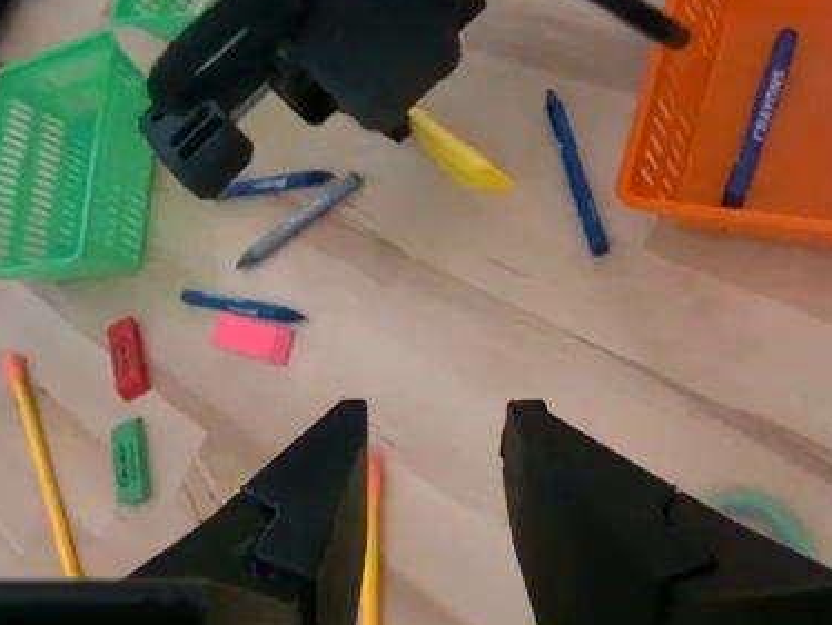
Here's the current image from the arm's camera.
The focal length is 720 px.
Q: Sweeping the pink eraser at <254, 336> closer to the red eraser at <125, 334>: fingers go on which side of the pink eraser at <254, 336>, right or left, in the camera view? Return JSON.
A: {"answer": "right"}
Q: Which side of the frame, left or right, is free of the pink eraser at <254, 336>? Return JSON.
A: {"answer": "right"}
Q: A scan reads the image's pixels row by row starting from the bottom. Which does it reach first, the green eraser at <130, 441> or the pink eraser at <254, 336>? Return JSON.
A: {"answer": "the green eraser"}
